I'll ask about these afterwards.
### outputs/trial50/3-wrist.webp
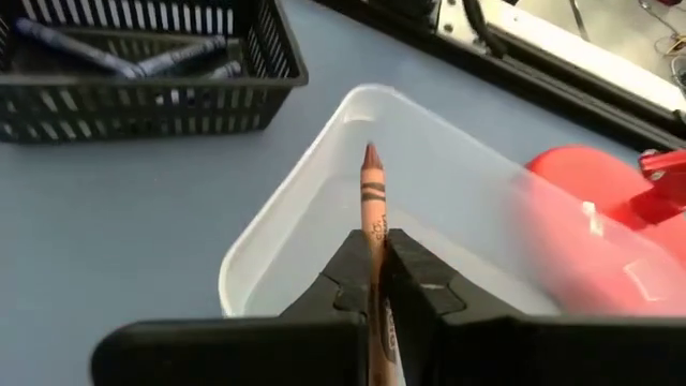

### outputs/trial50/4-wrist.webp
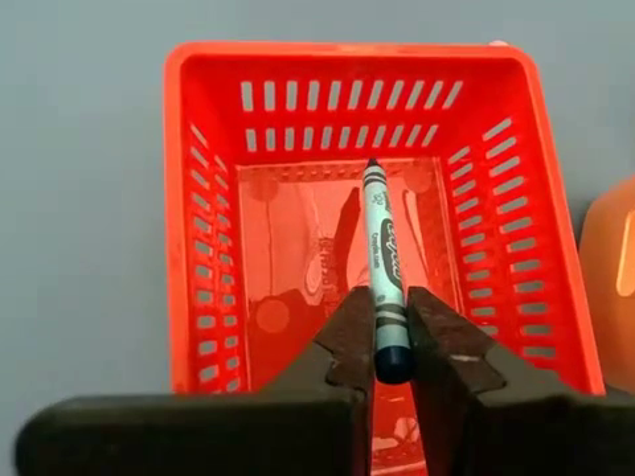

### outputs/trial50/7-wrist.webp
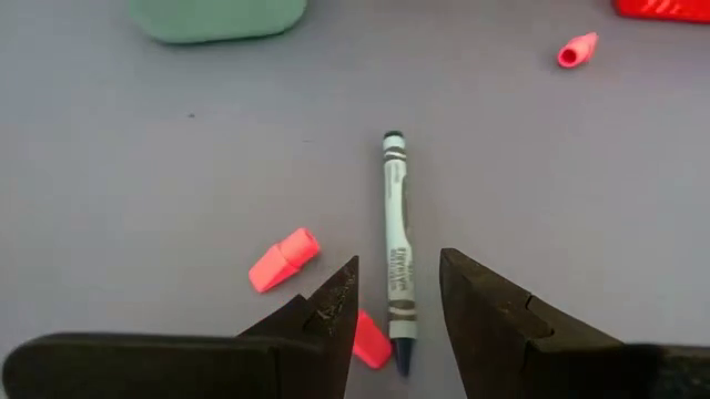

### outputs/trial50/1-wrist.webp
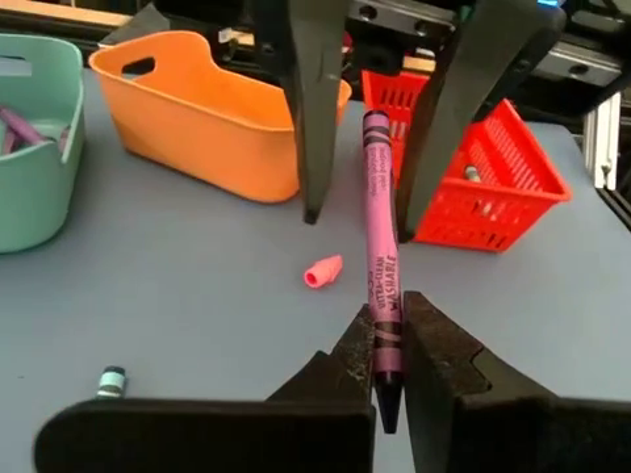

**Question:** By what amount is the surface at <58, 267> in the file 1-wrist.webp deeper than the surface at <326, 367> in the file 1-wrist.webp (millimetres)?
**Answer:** 149

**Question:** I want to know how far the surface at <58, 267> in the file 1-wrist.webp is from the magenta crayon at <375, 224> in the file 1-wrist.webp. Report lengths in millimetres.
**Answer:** 177

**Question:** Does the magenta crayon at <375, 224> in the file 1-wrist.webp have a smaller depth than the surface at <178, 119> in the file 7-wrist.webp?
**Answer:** yep

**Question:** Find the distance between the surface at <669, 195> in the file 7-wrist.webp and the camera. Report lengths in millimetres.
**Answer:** 139

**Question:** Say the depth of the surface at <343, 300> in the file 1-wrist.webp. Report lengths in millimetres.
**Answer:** 225

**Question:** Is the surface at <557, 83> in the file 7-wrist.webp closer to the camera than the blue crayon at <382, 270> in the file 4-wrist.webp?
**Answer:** nope

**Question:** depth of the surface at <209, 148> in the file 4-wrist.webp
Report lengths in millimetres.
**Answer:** 140

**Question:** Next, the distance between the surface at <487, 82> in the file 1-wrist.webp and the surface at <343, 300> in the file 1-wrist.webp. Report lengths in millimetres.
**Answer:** 130

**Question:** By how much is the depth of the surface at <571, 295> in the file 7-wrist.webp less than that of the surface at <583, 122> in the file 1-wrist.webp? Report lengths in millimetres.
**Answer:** 299

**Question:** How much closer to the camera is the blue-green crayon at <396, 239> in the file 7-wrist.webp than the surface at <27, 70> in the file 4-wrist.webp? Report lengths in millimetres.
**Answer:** 49

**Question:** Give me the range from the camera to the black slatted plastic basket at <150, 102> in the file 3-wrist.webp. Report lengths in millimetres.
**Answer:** 166

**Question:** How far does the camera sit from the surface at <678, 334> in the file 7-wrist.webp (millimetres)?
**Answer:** 113

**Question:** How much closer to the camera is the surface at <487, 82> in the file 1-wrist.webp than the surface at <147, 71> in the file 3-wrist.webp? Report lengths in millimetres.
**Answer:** 73

